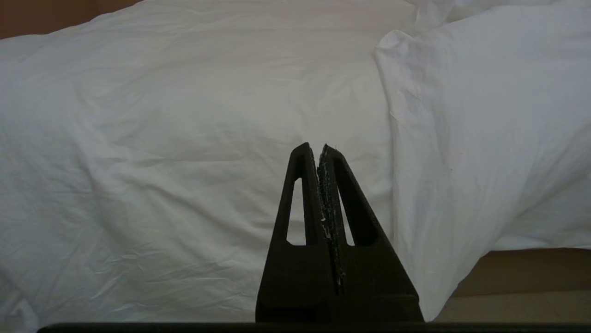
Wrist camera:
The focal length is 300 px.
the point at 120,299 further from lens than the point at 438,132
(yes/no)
Yes

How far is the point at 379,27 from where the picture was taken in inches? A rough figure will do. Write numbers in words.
Thirty-one inches

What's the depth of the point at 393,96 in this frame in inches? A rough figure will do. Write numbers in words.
Eighteen inches

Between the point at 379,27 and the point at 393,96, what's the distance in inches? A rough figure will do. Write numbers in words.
Seventeen inches

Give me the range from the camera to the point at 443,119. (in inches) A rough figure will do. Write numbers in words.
Sixteen inches

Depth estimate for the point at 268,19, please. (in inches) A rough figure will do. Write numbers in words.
Thirty-six inches

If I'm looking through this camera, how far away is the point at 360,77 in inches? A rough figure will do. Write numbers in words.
Nineteen inches

